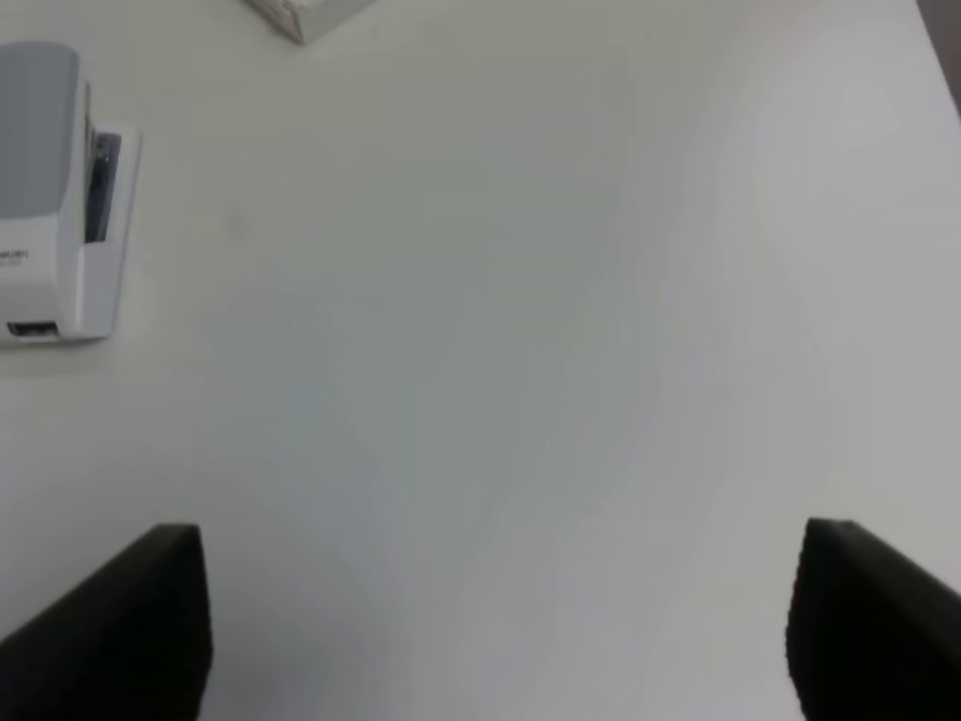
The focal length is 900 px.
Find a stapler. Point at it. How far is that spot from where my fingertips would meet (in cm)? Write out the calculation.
Where the fingertips would meet: pixel (512, 598), depth ~ 12.0 cm
Stapler: pixel (68, 171), depth ~ 39.5 cm
Forward = object depth - fingertip depth = 39.5 - 12.0 = 27.5 cm
Right of the fingertips ~ -18.1 cm
Down from the fingertips ~ -11.5 cm
Straight-line distance = sqrt(forward**2 + right**2 + down**2) = sqrt(27.5**2 + (-18.1)**2 + (-11.5)**2) = 34.9 cm
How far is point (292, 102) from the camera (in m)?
0.499
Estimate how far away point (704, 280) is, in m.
0.444
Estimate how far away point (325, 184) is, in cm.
47.5
